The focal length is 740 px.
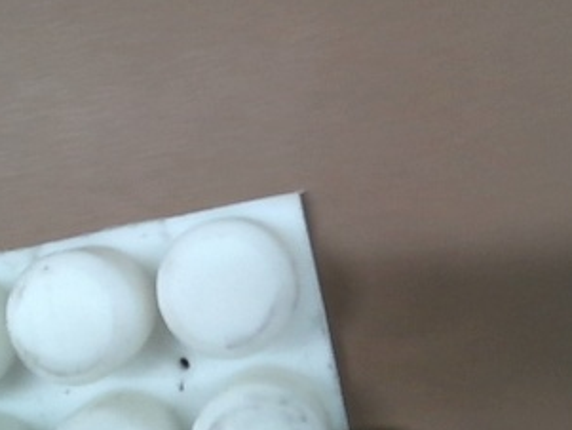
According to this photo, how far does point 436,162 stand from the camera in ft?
0.524

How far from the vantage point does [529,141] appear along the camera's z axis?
15.8 cm

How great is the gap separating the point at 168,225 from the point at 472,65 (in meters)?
0.074

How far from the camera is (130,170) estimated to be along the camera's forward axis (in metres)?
0.167

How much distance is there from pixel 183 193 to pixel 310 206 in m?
0.029

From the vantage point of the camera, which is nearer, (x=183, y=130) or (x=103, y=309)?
(x=103, y=309)

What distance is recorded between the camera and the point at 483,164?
6.24 inches

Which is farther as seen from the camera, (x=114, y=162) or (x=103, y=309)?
(x=114, y=162)

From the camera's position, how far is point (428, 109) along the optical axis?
160mm

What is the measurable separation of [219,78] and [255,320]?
57mm

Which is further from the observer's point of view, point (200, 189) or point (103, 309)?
point (200, 189)

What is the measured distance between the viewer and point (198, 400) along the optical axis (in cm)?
15.6

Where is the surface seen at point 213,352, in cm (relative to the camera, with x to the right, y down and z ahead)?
(-1.4, 2.7, 14.3)

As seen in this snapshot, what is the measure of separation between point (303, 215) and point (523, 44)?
0.193 feet

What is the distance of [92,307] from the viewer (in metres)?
0.142

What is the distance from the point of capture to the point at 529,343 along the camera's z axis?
0.158m

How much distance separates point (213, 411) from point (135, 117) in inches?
2.68

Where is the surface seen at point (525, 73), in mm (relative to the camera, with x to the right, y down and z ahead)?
(50, -30, 158)

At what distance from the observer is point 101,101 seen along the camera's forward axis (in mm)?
167

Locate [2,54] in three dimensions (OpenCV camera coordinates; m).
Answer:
(-0.067, -0.038, 0.169)

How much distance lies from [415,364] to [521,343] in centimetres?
2.2
